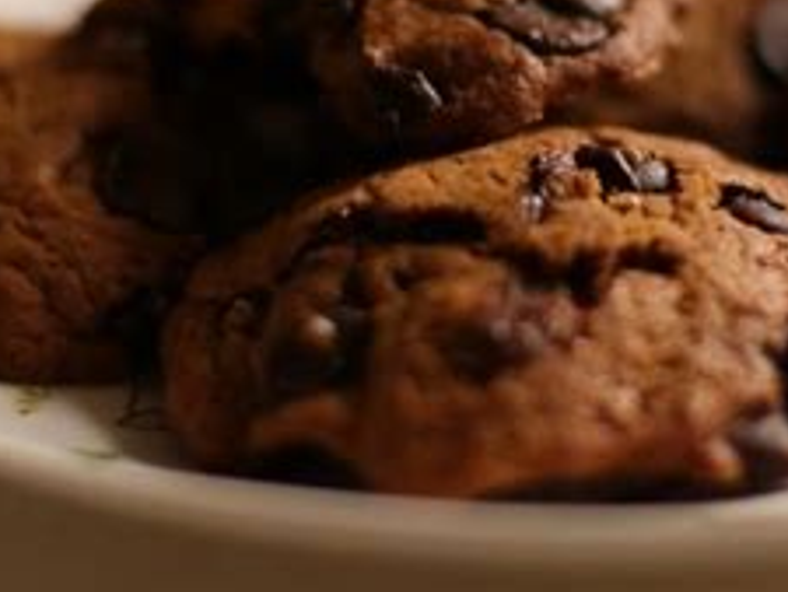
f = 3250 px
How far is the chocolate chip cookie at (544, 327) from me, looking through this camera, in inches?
The range from the camera to the chocolate chip cookie at (544, 327) is 10.8 in.
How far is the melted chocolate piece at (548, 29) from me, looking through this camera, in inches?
The range from the camera to the melted chocolate piece at (548, 29) is 12.1 in.
